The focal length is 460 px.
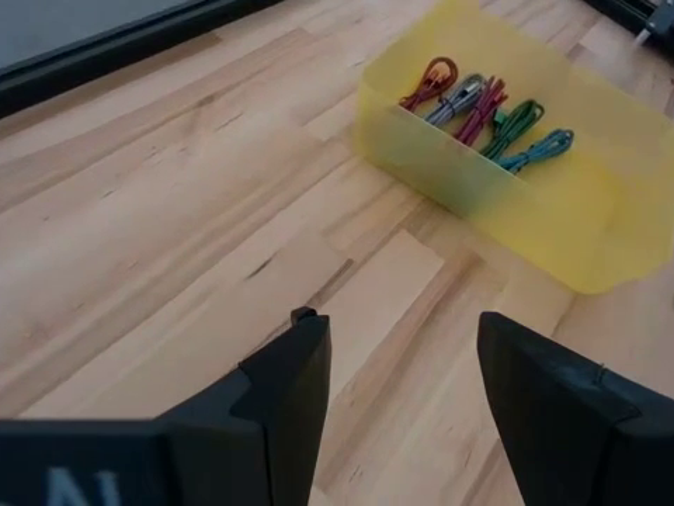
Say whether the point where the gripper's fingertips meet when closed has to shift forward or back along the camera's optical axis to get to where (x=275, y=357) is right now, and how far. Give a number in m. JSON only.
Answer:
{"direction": "back", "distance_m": 0.029}

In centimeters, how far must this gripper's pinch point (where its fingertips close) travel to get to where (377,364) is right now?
18.9

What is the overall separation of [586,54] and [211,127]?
19.03 inches

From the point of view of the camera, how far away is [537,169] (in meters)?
0.417

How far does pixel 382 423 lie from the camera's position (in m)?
0.272

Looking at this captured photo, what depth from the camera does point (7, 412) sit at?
0.794 feet

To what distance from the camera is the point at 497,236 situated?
0.355 m

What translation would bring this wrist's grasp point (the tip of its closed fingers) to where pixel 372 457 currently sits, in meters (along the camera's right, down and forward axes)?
(0.003, 0.098, 0.153)

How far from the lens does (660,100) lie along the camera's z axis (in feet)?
1.767

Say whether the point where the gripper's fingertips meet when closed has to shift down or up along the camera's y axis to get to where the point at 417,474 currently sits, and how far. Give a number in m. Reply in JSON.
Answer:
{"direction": "down", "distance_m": 0.109}

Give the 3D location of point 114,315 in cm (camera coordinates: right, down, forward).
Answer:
(-13.1, 3.7, 27.6)

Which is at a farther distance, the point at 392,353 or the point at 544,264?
the point at 544,264

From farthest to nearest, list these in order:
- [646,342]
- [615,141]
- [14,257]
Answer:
[615,141] > [646,342] > [14,257]

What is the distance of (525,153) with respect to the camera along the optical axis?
40.1cm

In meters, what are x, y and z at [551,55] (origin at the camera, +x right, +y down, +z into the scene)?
(0.188, -0.173, 0.385)

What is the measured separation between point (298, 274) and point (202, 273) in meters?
0.062

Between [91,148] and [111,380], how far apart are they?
0.170m

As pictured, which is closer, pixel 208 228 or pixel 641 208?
pixel 208 228

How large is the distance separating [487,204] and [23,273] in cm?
30.3

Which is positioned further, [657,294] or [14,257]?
[657,294]

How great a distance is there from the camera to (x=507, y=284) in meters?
0.343

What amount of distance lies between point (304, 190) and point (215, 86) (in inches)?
4.96

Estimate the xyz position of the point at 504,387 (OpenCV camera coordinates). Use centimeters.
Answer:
(3.3, 2.7, 8.8)

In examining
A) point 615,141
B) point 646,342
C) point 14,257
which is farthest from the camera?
point 615,141

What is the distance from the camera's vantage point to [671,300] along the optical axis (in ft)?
1.205

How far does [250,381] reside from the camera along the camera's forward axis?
71 mm

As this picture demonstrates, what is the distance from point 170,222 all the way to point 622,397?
298mm
